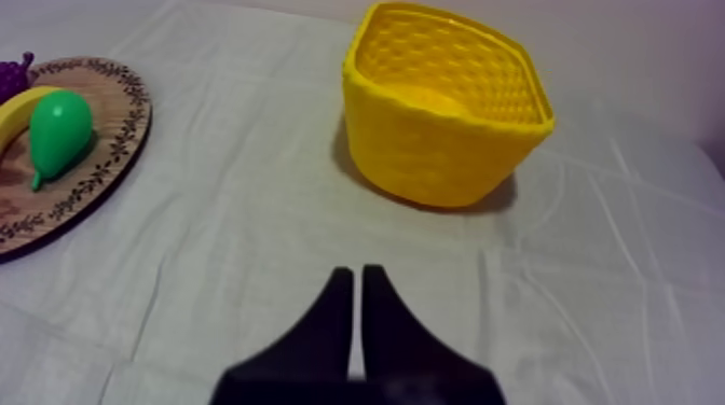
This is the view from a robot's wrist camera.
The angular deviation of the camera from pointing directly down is 43 degrees.
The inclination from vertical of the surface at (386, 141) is 10 degrees.
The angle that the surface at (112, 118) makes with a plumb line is 82 degrees.
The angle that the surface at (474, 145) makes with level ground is 84 degrees.
